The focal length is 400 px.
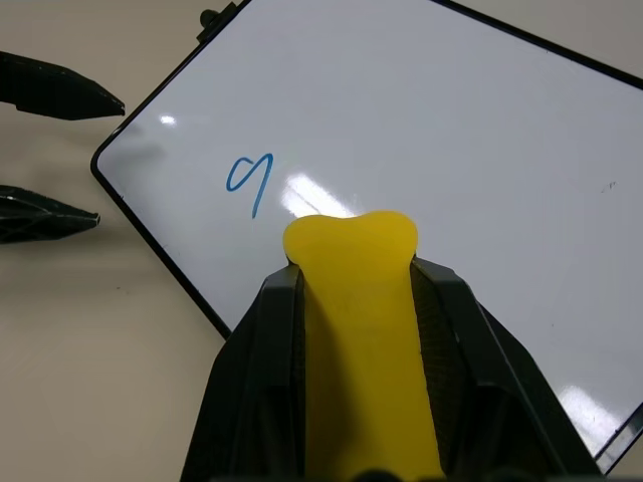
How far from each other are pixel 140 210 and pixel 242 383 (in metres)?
0.180

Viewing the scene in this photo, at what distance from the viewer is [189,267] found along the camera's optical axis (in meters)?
0.198

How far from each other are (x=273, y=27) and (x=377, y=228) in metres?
0.183

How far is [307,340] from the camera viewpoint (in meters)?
0.093

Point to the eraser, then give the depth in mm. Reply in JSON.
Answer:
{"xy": [357, 332], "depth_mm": 92}

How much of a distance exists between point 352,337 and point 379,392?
0.043 feet

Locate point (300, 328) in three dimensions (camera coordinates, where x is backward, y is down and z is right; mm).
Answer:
(-80, 18, -3)

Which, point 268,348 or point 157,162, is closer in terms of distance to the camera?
point 268,348

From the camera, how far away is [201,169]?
8.42 inches

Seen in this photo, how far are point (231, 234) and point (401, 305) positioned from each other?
12.2 cm

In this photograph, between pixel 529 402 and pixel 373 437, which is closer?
pixel 529 402

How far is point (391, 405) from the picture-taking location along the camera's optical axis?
8.7cm

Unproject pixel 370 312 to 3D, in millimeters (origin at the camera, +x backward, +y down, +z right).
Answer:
(-94, 17, 13)

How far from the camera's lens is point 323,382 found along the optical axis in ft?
0.295

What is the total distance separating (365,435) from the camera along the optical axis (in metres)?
0.085

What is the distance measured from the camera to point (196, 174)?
0.214 meters

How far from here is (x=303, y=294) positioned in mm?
96

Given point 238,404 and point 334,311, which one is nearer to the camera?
point 238,404
